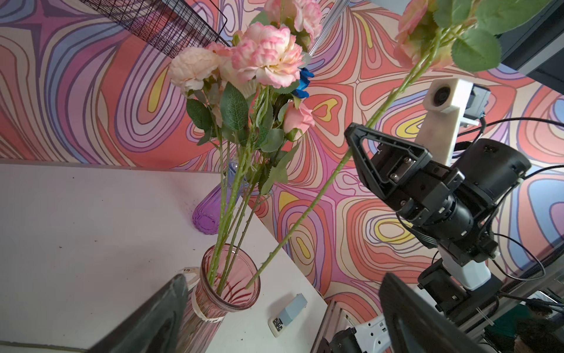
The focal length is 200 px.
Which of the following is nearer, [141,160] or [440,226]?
[440,226]

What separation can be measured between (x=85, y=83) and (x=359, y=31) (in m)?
0.903

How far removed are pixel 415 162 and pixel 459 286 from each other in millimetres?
404

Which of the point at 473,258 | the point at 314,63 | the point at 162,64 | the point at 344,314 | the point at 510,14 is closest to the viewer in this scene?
the point at 510,14

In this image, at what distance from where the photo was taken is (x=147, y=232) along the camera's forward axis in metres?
0.493

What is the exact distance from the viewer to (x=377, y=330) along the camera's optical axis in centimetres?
44.6

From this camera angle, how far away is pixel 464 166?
248 mm

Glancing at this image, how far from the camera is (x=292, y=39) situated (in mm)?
205

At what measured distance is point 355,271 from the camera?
0.767 m

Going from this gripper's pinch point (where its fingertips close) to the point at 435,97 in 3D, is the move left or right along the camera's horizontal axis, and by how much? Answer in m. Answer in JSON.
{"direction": "right", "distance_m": 0.169}

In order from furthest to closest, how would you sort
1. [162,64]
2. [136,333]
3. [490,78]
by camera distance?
[490,78] → [162,64] → [136,333]

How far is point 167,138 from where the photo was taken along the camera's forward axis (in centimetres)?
68.4

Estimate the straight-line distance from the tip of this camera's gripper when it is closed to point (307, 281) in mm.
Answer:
766

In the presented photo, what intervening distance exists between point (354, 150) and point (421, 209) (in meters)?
0.086

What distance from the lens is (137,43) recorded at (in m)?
0.474

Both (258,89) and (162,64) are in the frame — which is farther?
(162,64)

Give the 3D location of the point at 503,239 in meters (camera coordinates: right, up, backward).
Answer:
(0.668, -0.187, -0.600)

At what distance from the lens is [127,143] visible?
0.600 m

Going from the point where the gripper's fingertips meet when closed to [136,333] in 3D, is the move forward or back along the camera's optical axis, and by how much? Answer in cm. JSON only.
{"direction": "back", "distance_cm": 2.8}

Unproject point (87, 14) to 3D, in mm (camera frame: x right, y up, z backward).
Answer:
(-392, 296, -394)

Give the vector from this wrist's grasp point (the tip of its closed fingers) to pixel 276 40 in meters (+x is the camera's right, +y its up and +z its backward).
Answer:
(-0.006, 0.170, -0.095)

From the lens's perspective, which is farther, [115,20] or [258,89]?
[115,20]

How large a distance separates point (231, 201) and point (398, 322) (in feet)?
0.824

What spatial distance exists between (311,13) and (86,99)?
560 millimetres

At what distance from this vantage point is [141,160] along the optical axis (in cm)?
66.2

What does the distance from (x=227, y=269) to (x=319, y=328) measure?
1.612ft

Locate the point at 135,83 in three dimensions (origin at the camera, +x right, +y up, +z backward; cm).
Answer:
(-39.4, 22.4, -52.3)
